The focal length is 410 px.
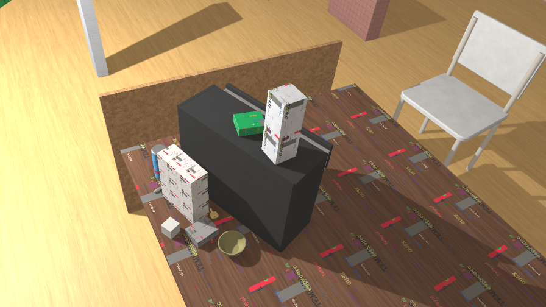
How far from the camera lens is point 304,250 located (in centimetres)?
133.3

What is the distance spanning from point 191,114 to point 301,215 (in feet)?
1.495

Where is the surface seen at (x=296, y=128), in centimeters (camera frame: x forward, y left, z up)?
(106.4, -6.0, 6.5)

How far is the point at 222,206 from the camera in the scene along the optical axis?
1.403 meters

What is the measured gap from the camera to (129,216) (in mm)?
2064

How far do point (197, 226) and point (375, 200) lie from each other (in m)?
0.644

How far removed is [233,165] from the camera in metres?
1.225

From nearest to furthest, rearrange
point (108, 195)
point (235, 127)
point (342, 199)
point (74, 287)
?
point (235, 127) < point (342, 199) < point (74, 287) < point (108, 195)

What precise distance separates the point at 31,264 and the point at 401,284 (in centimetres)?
157.7

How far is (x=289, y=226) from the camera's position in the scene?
4.049ft

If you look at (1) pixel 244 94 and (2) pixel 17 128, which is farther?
(2) pixel 17 128

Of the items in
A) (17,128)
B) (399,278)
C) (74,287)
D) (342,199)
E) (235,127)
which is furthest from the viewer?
(17,128)

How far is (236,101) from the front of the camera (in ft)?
4.252

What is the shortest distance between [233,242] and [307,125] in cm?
66.0

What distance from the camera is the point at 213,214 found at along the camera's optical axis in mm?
1392

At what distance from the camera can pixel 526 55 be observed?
2.028 m

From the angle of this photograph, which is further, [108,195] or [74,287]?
[108,195]

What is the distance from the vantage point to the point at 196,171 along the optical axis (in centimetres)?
124.3

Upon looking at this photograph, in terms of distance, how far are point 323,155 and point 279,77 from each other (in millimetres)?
889

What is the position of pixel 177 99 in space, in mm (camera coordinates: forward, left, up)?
(1749, 403, 228)

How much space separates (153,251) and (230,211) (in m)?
0.743

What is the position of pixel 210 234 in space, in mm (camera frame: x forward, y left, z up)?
(1306, 197, -257)
